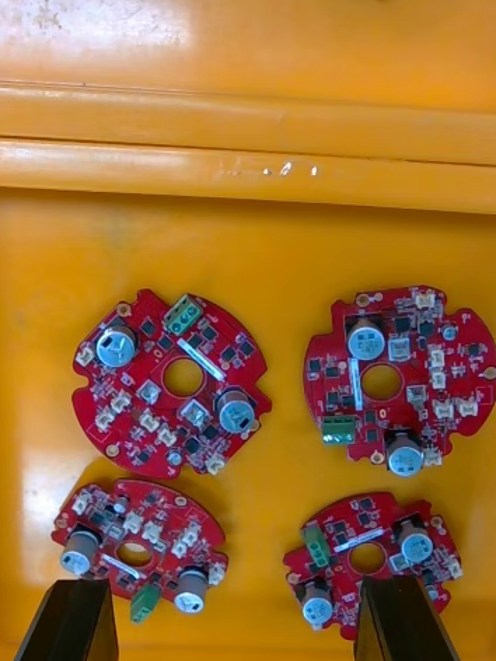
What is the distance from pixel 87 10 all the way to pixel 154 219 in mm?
86

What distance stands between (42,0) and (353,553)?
30.2 cm

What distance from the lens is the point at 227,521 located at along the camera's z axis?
298 mm

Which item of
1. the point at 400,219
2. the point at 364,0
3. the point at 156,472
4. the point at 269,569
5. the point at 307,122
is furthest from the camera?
the point at 269,569

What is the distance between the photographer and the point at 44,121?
0.17 m

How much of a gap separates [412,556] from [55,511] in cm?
19.0

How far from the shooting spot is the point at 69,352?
264 millimetres

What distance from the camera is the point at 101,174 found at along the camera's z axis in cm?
17.7

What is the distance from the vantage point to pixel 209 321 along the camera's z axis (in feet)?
0.84

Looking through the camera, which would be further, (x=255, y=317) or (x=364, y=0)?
(x=255, y=317)

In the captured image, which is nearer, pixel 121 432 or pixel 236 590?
pixel 121 432

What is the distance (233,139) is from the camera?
0.571 ft

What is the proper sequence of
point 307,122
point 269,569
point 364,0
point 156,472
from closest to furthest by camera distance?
1. point 307,122
2. point 364,0
3. point 156,472
4. point 269,569

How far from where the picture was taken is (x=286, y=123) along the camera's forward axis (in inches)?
6.81

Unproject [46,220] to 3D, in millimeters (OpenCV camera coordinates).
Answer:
(-89, -49, 243)

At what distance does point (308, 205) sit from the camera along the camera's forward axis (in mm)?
244

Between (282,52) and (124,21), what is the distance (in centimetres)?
6.5

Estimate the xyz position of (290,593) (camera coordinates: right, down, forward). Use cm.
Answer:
(2.5, 15.2, 31.5)

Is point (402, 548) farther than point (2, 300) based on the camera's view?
Yes

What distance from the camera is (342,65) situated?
22.7cm

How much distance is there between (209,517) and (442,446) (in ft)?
0.40

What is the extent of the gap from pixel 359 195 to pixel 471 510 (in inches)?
8.04

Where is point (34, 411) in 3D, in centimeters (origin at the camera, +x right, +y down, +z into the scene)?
(-10.7, 4.0, 27.4)
